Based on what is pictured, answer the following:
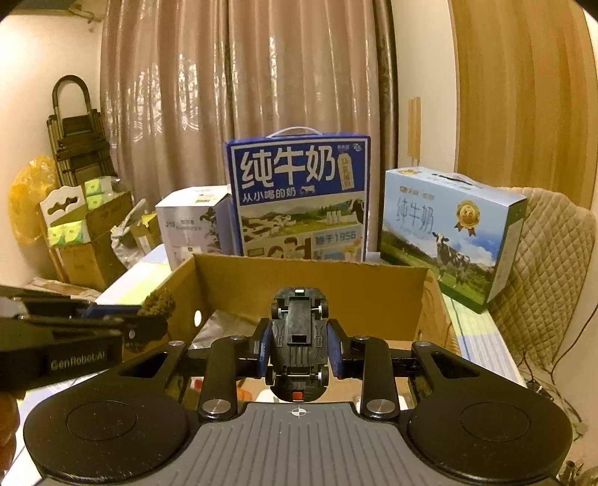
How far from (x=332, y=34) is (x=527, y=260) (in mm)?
1254

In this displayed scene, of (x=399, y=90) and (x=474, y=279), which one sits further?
(x=399, y=90)

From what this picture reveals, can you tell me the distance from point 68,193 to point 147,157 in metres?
0.56

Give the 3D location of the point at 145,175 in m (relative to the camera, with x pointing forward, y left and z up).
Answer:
(1.532, 0.966, 0.525)

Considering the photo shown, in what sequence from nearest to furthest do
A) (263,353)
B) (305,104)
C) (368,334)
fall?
1. (263,353)
2. (368,334)
3. (305,104)

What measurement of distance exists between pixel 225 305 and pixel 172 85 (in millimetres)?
1506

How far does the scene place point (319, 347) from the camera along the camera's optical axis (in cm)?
12.3

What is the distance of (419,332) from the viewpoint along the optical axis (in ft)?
1.13

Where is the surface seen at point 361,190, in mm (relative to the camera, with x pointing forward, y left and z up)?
(437, -102, 110)

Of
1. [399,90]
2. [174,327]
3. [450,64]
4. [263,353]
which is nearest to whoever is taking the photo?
[263,353]

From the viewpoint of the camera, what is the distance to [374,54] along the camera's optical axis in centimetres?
101.1

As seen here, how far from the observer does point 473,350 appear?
1.131ft

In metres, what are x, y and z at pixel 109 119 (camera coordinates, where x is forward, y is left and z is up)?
(1.441, 1.318, 0.970)

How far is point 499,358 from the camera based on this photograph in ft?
1.05

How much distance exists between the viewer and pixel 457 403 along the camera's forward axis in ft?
0.17

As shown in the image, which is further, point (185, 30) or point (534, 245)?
point (185, 30)

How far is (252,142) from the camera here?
357mm

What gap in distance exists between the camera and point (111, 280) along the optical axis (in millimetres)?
1056

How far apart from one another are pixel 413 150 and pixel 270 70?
84.1 cm

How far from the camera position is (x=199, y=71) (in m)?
1.21

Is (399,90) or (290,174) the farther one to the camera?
(399,90)

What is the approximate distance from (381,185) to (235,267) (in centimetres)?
109.2

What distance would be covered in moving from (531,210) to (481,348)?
0.38 m
